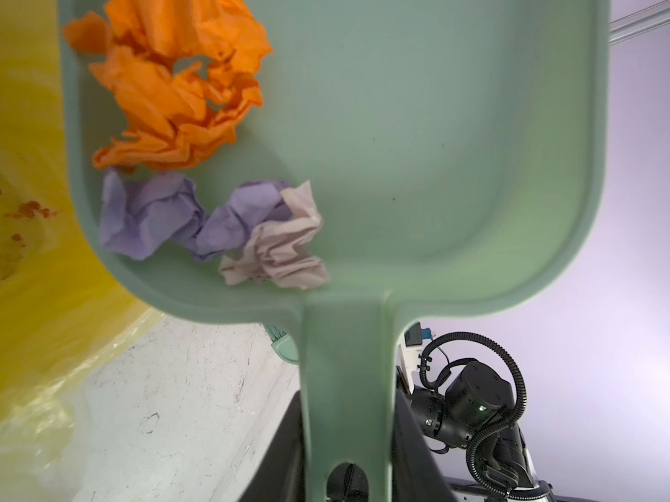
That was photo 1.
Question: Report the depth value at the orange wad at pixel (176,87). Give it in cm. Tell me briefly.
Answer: Close to 7.7 centimetres.

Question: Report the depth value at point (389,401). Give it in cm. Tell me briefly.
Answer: Roughly 7.5 centimetres.

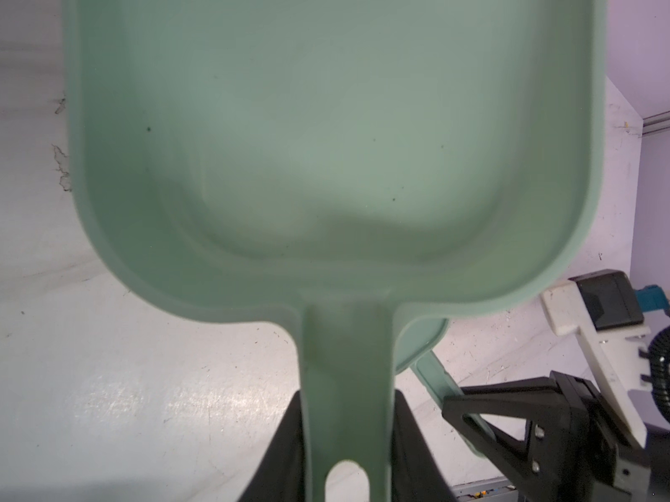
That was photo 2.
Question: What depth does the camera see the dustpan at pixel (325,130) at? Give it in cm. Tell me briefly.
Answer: Maybe 9.6 centimetres.

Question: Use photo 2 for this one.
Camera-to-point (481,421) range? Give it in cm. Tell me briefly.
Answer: Somewhere near 21.1 centimetres.

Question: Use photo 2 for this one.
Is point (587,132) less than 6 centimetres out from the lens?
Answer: Nope

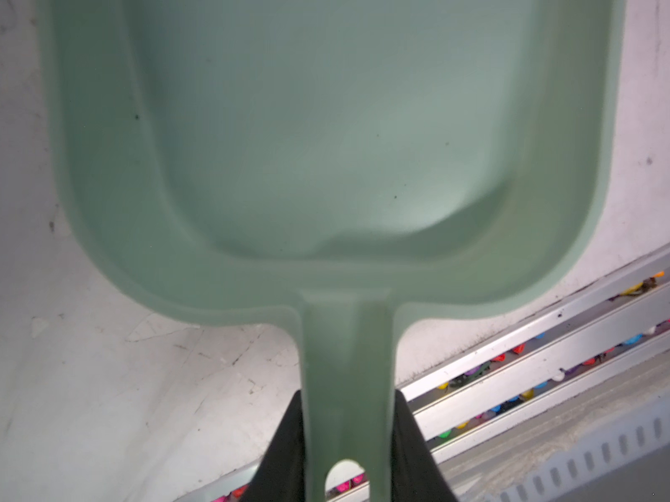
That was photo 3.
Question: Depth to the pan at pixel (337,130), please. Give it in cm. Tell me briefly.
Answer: About 9.6 centimetres.

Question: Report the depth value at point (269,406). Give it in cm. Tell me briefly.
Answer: That's 13.2 centimetres.

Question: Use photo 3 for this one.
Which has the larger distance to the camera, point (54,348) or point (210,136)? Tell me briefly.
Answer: Point (54,348), by depth.

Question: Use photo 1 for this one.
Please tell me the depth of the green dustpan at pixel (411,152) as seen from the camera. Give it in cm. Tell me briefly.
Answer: The green dustpan at pixel (411,152) sits about 9.2 centimetres away.

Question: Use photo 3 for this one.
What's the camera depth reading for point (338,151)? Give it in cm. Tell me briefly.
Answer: Roughly 9.7 centimetres.

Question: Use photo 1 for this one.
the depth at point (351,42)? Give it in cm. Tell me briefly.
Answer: Maybe 8.8 centimetres.

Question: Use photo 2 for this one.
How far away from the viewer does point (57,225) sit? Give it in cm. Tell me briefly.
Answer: Roughly 19.9 centimetres from the viewpoint.

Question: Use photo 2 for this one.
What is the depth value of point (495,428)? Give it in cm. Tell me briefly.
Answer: It's 21.3 centimetres away.

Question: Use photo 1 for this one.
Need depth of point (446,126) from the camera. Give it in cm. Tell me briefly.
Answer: I'd estimate 9.1 centimetres.

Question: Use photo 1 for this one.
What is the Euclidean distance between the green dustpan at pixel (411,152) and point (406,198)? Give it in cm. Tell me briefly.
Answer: I get 1.4 centimetres.

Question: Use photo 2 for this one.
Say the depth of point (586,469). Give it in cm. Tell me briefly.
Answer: It's about 15.6 centimetres away.

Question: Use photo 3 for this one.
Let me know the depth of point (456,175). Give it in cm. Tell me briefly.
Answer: 9.8 centimetres, roughly.

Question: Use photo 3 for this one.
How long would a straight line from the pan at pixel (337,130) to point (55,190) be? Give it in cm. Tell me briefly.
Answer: ~9.4 centimetres

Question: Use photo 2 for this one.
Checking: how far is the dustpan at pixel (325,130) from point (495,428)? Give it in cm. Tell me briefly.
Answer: approx 24.0 centimetres

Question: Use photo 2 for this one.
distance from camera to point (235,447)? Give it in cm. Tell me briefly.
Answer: Estimated at 24.6 centimetres.

